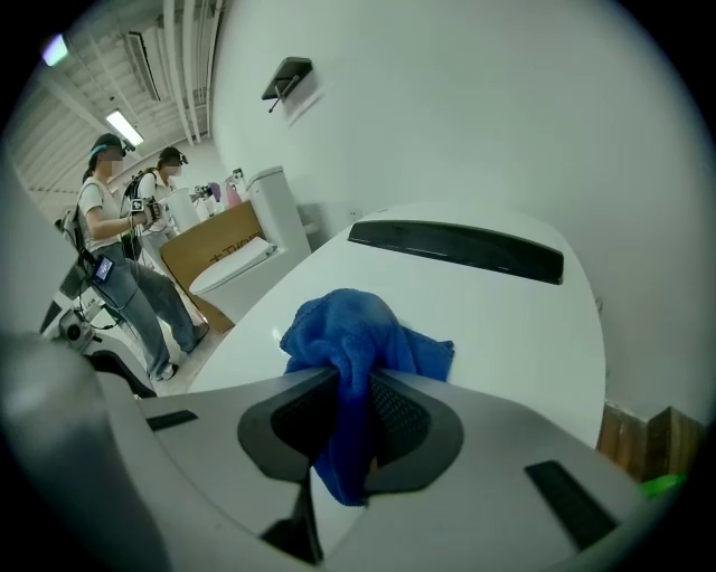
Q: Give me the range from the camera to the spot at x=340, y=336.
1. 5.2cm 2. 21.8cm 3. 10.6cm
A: 3
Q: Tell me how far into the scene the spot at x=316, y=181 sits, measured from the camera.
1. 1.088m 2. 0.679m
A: 2
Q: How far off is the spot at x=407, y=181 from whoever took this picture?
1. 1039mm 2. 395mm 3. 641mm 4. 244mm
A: 2
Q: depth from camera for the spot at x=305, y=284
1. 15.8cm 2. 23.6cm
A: 2
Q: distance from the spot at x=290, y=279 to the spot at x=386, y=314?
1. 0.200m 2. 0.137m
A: 1
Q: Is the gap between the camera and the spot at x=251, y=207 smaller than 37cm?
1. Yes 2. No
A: 2
